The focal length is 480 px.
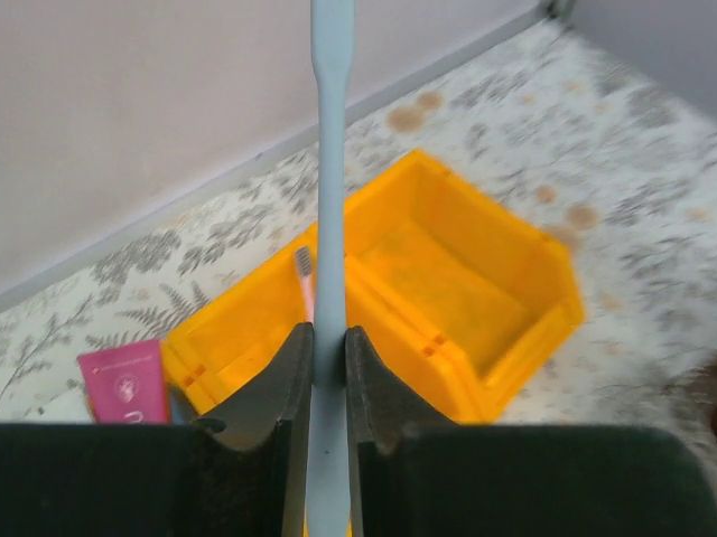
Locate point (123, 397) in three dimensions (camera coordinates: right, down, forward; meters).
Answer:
(-0.141, 0.078, 0.281)

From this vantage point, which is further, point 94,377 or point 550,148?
point 550,148

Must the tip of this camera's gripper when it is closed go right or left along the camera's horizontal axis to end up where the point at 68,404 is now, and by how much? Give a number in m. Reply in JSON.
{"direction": "left", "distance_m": 0.162}

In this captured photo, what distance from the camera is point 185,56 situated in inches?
14.74

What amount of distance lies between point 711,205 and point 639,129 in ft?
0.356

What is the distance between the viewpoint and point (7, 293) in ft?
1.340

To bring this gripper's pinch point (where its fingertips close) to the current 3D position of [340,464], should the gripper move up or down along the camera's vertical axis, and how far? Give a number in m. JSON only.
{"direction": "down", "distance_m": 0.028}

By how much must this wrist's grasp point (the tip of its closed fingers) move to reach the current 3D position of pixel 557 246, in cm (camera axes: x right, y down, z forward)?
(14.8, -3.6, 19.6)

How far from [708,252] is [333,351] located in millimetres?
445

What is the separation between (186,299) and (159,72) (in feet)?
0.605

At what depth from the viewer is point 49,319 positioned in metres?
0.396

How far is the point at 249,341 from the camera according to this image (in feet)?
1.222

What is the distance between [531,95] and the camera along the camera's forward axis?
542 millimetres

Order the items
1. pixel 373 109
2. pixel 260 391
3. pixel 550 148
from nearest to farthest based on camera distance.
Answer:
pixel 260 391 < pixel 550 148 < pixel 373 109

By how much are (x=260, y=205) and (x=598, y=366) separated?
0.324 m

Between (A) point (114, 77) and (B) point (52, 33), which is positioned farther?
(A) point (114, 77)

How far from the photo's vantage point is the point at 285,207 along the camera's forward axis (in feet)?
1.507

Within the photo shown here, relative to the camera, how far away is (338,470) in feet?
0.383

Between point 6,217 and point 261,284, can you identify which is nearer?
point 261,284

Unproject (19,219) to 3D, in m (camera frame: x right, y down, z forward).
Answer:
(-0.275, -0.040, 0.376)

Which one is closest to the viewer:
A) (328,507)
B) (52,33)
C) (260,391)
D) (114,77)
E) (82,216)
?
(260,391)

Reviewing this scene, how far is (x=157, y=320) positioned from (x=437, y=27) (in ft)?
1.420

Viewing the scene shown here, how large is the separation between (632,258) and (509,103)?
0.707ft

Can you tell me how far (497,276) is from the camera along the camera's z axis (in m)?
0.404

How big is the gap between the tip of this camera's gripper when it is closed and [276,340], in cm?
25.2

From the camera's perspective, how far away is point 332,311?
0.125 m

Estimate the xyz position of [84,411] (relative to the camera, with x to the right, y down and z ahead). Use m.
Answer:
(-0.161, 0.084, 0.273)
